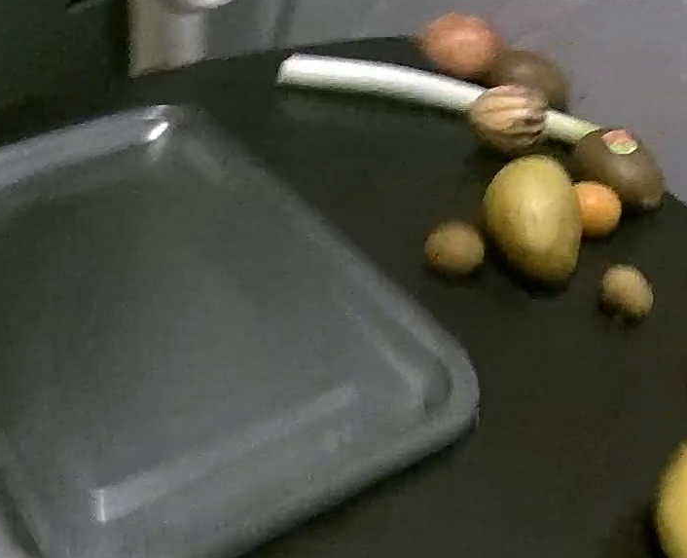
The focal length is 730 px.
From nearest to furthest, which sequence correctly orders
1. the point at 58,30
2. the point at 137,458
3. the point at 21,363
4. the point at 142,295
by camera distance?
the point at 137,458, the point at 21,363, the point at 142,295, the point at 58,30

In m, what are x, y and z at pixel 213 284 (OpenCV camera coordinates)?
(-0.063, 0.002, 0.353)

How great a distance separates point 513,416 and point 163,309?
16.6 cm

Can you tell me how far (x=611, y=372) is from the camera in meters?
0.341

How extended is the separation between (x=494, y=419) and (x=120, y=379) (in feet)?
0.529

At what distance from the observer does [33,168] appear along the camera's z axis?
42.0 centimetres

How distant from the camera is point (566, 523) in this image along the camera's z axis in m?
0.266

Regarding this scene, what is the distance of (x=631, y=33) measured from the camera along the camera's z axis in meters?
0.508

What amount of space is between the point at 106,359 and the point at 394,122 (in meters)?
0.295

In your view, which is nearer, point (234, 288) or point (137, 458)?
point (137, 458)

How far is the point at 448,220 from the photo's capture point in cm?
42.5

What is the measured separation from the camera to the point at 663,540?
23.7cm

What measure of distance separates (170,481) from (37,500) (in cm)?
5.2

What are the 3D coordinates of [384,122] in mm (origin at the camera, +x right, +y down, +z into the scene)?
(28, -114, 518)

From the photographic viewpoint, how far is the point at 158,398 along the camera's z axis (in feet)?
0.959

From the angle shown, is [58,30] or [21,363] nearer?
[21,363]

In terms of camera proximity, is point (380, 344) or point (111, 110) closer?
point (380, 344)

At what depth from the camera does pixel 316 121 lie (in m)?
0.506

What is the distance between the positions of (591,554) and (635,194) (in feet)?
0.887

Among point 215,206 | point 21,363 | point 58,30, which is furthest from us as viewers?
point 58,30

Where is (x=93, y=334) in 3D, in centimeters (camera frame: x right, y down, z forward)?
(-11.3, 2.1, 31.8)

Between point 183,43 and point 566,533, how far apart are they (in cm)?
76.9

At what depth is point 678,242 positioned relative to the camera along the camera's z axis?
0.456m
